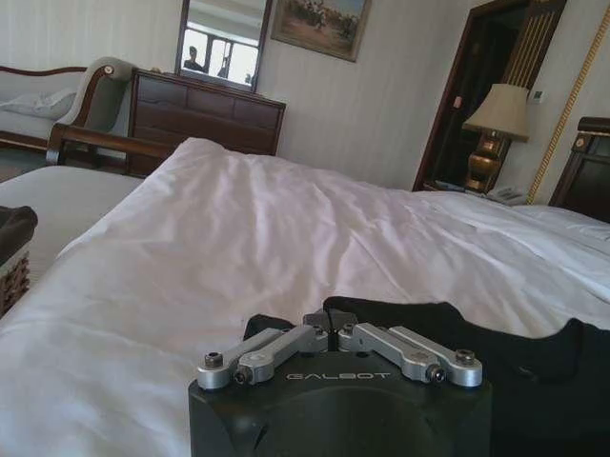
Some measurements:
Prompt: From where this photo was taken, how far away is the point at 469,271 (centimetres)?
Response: Approx. 78 cm.

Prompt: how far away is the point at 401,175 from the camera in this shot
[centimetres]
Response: Approx. 394 cm.

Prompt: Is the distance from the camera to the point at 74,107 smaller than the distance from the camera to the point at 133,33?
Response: Yes.

